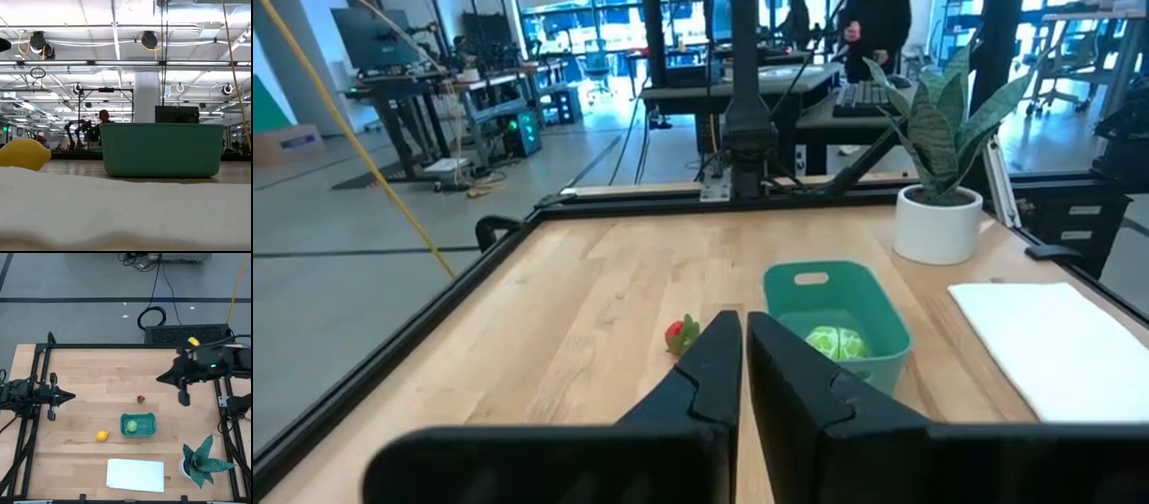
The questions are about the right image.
How far should I advance the hand so its fingertips are level with the tupperware at (x=834, y=315)? Answer in millimetres. Use a full sentence.
=> The forward distance from the fingertips along the tool axis to the tupperware at (x=834, y=315) is 321 mm.
Left or right of the claw is the tupperware at (x=834, y=315)? Use a full sentence.
=> With respect to the fingers, the tupperware at (x=834, y=315) is located on the right.
